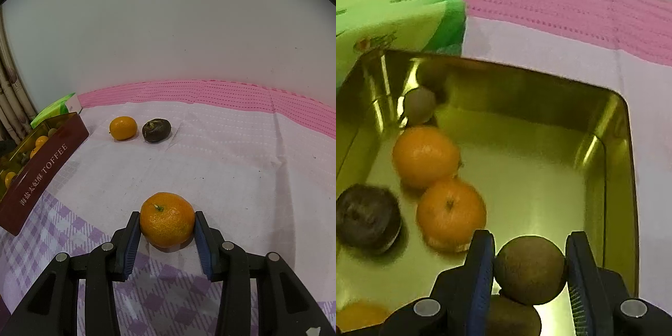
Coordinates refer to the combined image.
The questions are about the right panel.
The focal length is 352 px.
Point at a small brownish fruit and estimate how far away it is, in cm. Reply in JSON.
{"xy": [419, 104], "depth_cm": 22.8}
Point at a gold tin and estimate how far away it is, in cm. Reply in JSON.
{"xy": [617, 163], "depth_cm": 21.1}
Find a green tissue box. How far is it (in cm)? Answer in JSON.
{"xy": [374, 20], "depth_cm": 21.2}
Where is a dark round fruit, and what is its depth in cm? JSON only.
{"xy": [366, 217], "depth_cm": 17.0}
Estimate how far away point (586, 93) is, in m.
0.225
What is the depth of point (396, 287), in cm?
17.6
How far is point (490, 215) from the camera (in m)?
0.211
